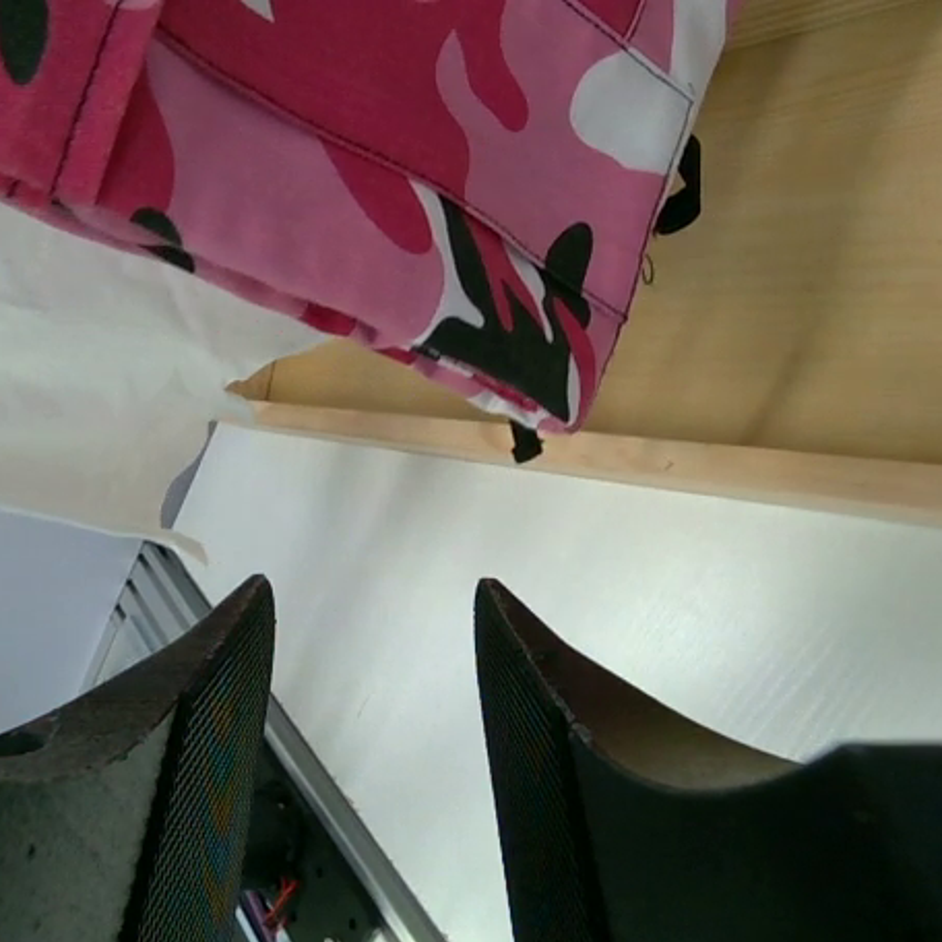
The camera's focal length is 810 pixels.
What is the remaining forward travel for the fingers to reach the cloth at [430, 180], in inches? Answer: 3.9 inches
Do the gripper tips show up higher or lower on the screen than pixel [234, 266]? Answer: lower
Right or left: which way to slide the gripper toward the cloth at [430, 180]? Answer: right
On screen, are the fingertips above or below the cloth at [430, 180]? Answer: below
